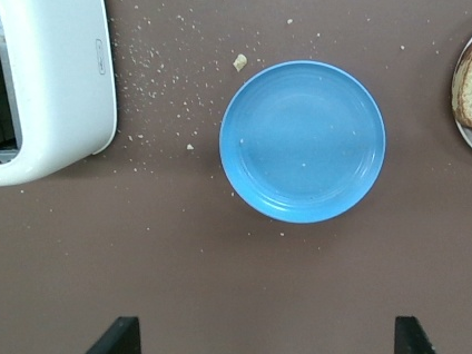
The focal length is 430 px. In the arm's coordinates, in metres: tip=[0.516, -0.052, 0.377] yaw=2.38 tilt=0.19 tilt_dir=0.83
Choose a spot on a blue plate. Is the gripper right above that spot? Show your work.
Blue plate: at (301, 141)
Where the gripper would land: (286, 127)
Gap right in the picture ≈ 0.019 m
Gap up in the picture ≈ -0.018 m
Picture right, in the arm's axes = (cos(yaw), sin(yaw)) = (cos(2.38), sin(2.38)) = (-0.724, 0.690)
Picture up, in the arm's axes = (-sin(yaw), cos(yaw)) = (-0.690, -0.724)
Move = gap right * picture right + gap up * picture up = 0.019 * (-0.724, 0.690) + (-0.018) * (-0.690, -0.724) = (-0.001, 0.026) m
Target = tip + move = (0.516, -0.052) + (-0.001, 0.026) = (0.515, -0.026) m
Distance to move = sqrt((-0.001)^2 + 0.026^2) = 0.026 m
Lined up (within 0.02 m)? 0.026 >= 0.02, so no
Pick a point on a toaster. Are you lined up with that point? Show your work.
Toaster: at (21, 13)
Where the gripper would land: (286, 127)
Gap right in the picture ≈ -0.208 m
Gap up in the picture ≈ 0.128 m
Picture right, in the arm's axes = (cos(yaw), sin(yaw)) = (cos(2.38), sin(2.38)) = (-0.724, 0.690)
Picture up, in the arm's axes = (-sin(yaw), cos(yaw)) = (-0.690, -0.724)
Move = gap right * picture right + gap up * picture up = -0.208 * (-0.724, 0.690) + 0.128 * (-0.690, -0.724) = (0.062, -0.236) m
Target = tip + move = (0.516, -0.052) + (0.062, -0.236) = (0.578, -0.288) m
Distance to move = sqrt(0.062^2 + (-0.236)^2) = 0.244 m
Lined up (within 0.02 m)? 0.244 >= 0.02, so no
